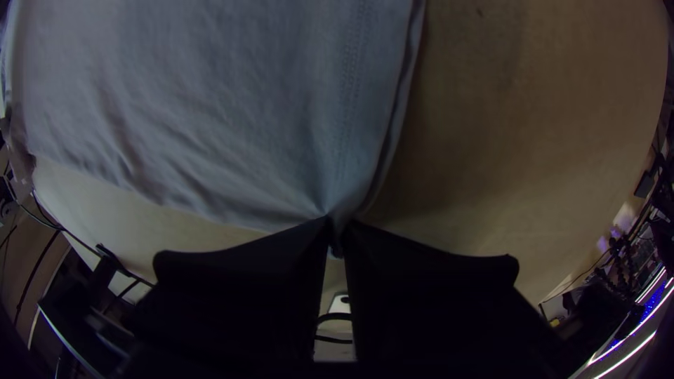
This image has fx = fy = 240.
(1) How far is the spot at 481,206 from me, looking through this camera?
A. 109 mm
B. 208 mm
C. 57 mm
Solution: A.
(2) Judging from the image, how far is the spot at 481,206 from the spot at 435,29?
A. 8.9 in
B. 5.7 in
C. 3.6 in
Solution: C.
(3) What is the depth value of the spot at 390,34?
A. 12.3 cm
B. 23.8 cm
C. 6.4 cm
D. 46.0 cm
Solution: C.
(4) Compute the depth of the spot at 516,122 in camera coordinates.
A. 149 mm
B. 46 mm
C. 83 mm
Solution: C.
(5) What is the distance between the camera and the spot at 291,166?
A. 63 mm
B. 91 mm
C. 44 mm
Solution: B.
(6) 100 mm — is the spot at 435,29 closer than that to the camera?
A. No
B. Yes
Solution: B.
